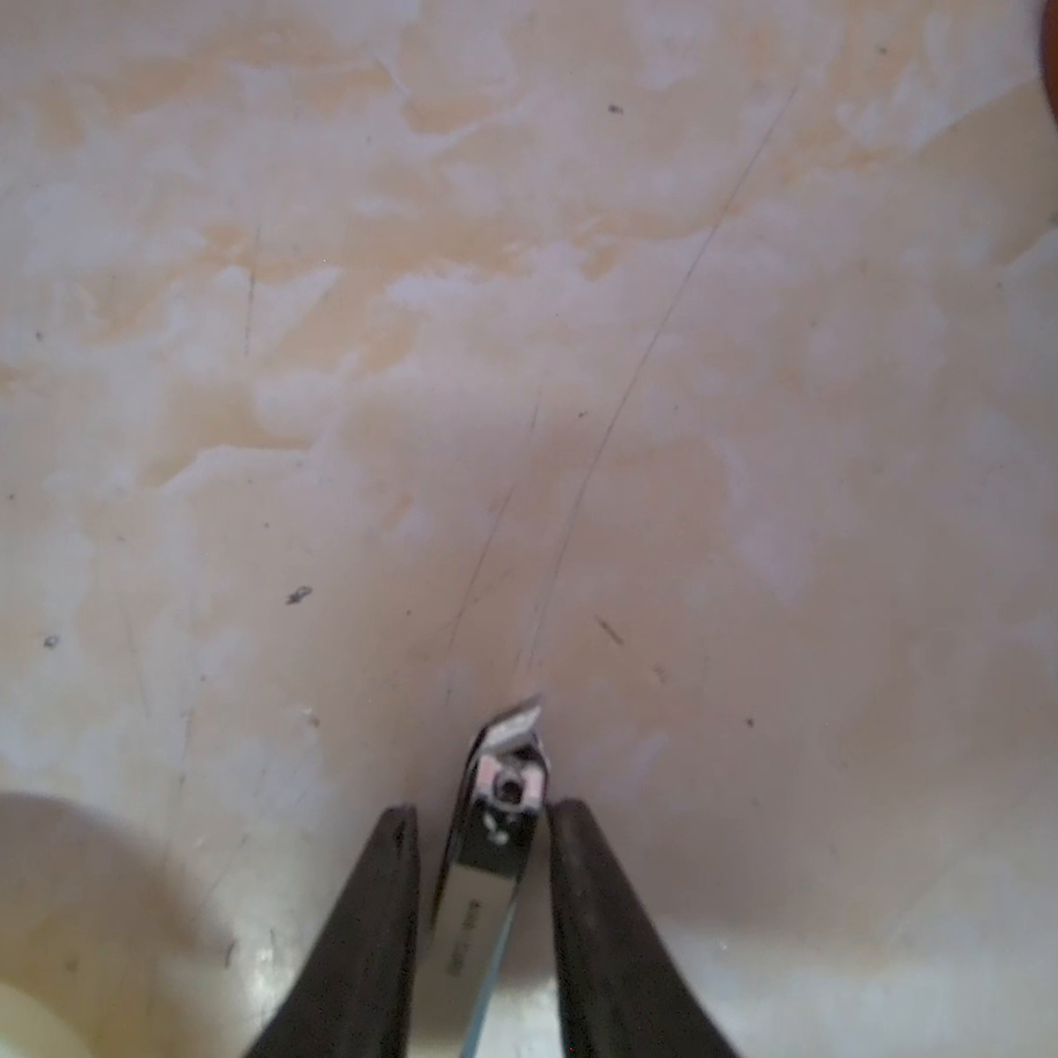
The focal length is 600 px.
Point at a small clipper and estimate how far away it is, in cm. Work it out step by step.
Location: (501, 795)
Edge pixels: (440, 866), (518, 886)
Span in pixels = √((518 - 440)² + (886 - 866)²) = 81 px
Physical span ≈ 1.2 cm
Distance from the camera = focal length × physical span / span in pixels = 600 × 1.2 / 81 = 8.9 cm
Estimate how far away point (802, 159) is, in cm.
10.4
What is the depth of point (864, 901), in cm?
9.8
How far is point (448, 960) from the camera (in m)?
0.092
